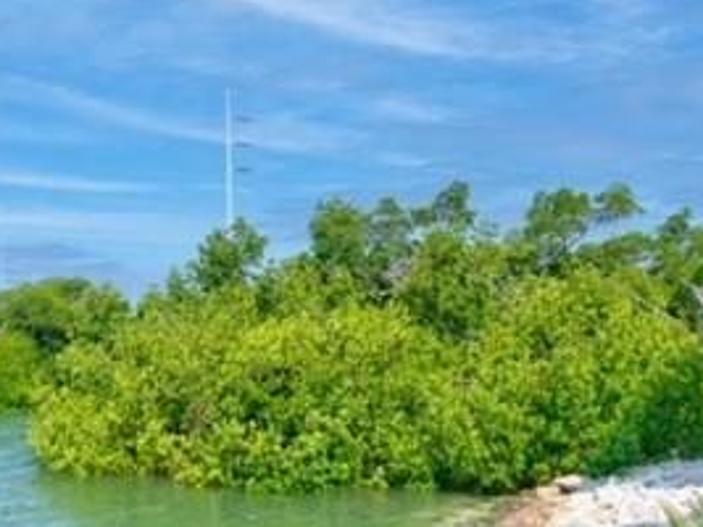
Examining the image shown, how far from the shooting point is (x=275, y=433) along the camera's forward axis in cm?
1681

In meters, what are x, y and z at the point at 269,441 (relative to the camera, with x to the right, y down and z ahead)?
(-1.28, 2.79, 16.65)

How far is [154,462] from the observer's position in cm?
1835

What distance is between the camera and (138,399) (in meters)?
18.6

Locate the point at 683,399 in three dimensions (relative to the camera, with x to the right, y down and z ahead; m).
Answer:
(4.51, 1.86, 14.77)

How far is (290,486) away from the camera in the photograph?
638 inches

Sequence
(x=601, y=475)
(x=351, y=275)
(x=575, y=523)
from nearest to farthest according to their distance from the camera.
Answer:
(x=575, y=523)
(x=601, y=475)
(x=351, y=275)

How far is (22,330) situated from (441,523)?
2999 centimetres

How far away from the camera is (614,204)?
87.6 ft

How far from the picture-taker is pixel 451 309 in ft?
70.0

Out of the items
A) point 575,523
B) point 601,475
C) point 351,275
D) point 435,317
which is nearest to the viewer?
point 575,523

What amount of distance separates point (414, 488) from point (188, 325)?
18.9 feet

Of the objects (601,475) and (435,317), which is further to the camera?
(435,317)

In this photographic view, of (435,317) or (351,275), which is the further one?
(351,275)

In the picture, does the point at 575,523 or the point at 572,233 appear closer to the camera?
the point at 575,523

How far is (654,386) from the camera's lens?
1470 centimetres

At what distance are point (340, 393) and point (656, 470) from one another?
494 centimetres

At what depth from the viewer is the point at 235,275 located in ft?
82.3

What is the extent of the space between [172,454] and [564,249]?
12.5m

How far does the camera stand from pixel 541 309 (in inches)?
659

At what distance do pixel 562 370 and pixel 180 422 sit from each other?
6809 mm

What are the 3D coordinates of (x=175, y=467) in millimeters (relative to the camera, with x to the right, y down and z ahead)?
(-2972, 3437, 17817)

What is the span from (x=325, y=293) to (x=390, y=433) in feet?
22.5
